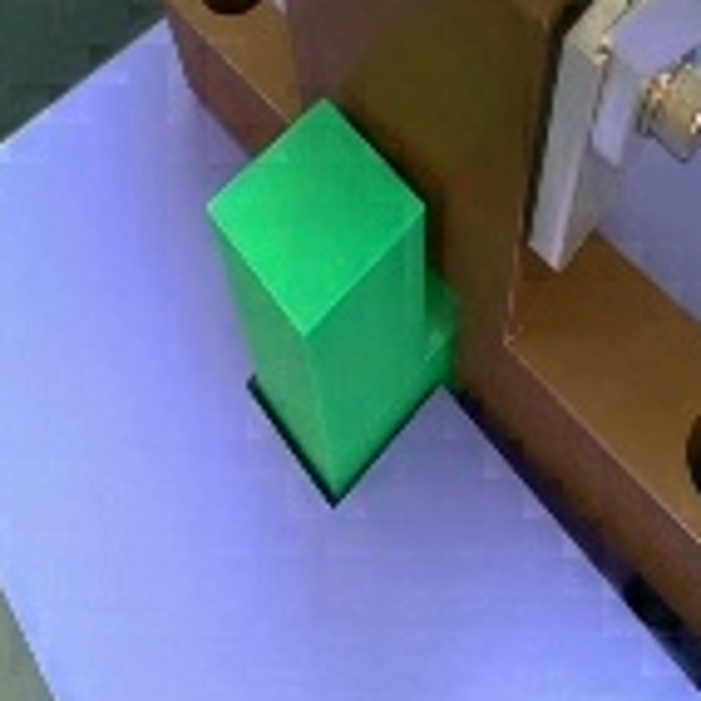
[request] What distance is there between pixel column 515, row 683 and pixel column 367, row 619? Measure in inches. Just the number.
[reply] 1.3
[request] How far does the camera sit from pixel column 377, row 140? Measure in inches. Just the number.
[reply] 6.1
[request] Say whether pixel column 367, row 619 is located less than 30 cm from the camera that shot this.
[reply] yes
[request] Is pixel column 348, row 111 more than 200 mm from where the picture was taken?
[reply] no
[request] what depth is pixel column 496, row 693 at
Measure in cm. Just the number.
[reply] 16.2
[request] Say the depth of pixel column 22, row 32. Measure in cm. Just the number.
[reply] 29.0
